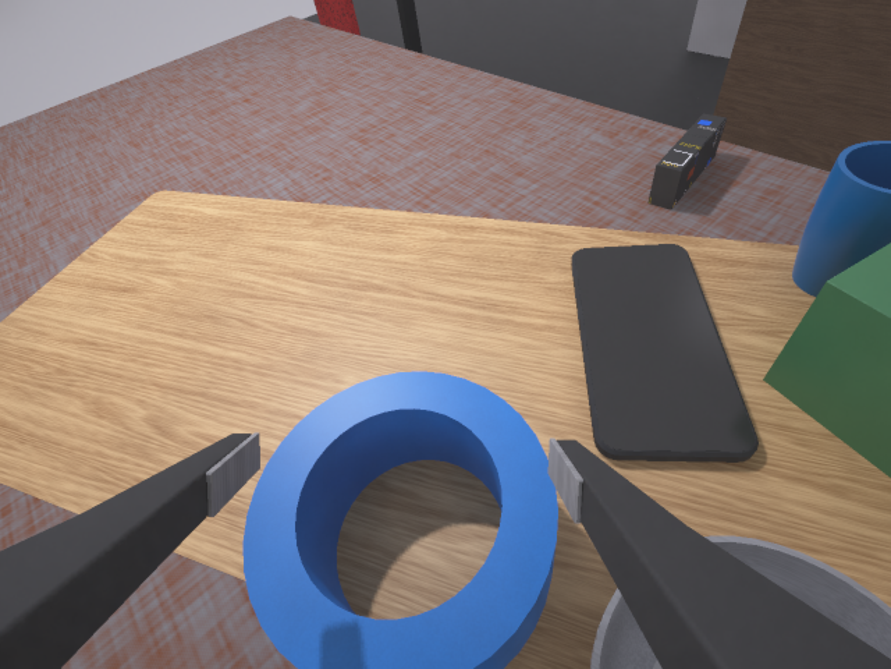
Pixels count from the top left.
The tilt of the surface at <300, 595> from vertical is 90 degrees.
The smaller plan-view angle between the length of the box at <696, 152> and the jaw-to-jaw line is 51 degrees.
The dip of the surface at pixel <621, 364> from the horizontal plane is 0 degrees.
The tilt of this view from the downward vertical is 41 degrees.
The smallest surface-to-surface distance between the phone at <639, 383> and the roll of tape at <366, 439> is 0.034 metres.
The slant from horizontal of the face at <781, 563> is 86 degrees.
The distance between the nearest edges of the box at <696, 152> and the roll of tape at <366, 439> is 0.216 metres.
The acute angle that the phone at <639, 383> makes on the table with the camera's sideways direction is 85 degrees.
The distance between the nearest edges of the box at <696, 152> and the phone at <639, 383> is 0.045 metres.
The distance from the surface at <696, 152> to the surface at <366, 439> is 0.286 metres.
